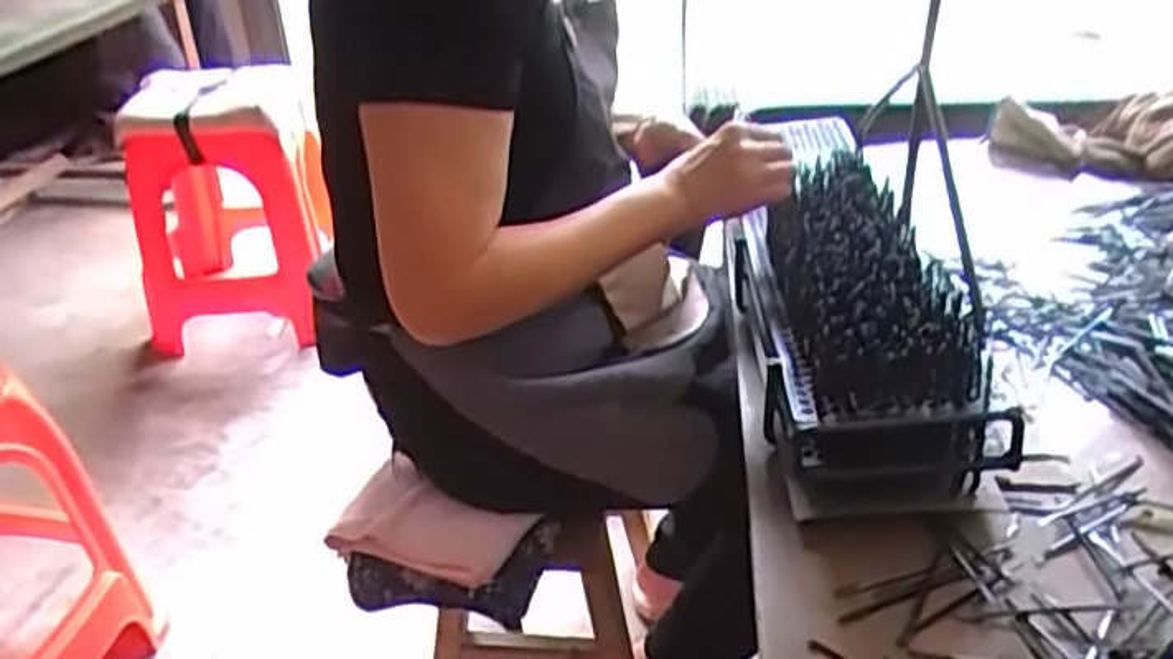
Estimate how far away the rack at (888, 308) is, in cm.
78.3
